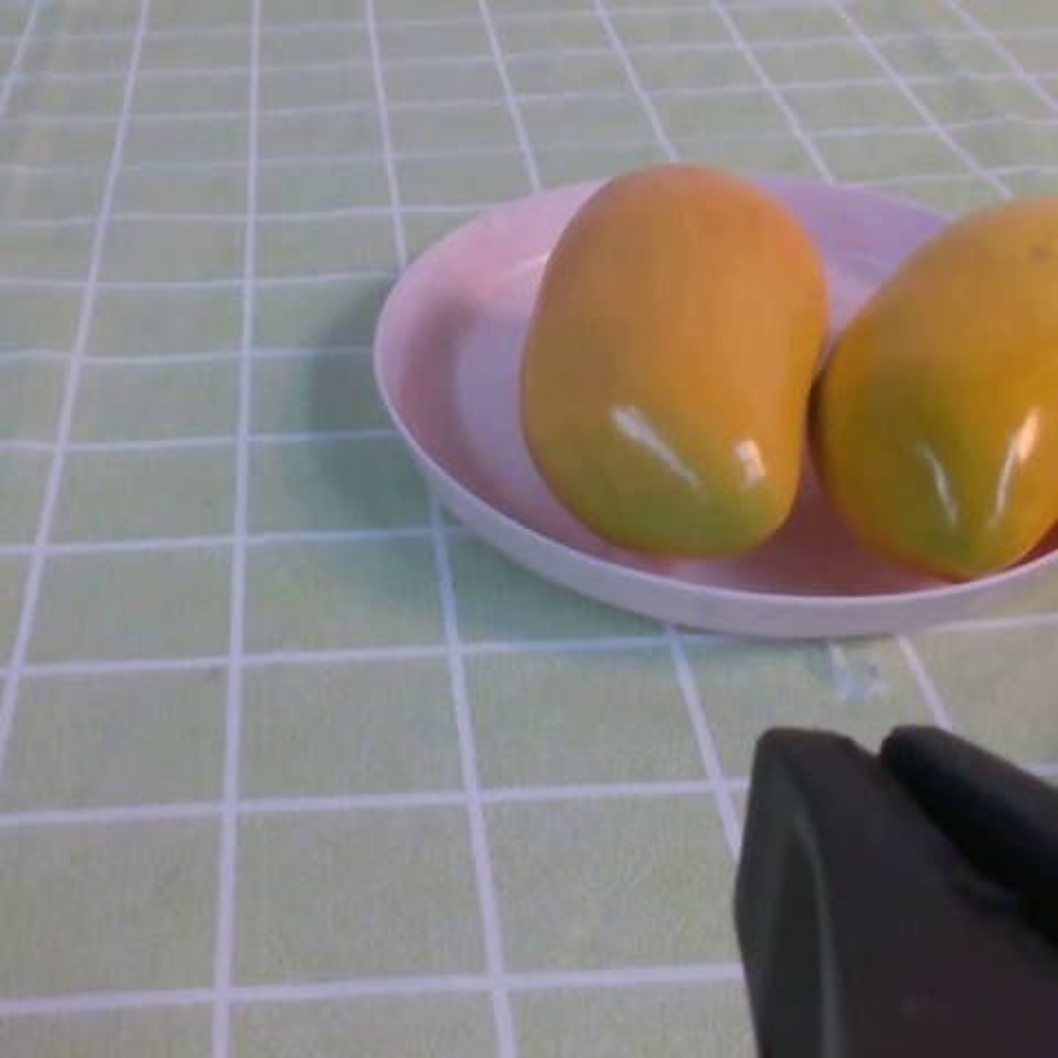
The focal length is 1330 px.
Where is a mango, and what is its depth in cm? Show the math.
Pixel: (677, 320)
Opposite edges: (527, 331), (810, 386)
Apparent size = sqrt((810 - 527)^2 + (386 - 331)^2) = 288 px
Actual size: about 6.4 cm
Depth = focal length * actual size / apparent size = 1330 * 6.4 / 288 = 29.6 cm
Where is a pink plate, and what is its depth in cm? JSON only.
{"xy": [452, 320], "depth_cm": 37.6}
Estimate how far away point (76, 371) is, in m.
0.376
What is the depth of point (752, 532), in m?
0.270
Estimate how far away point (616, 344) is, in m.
0.281
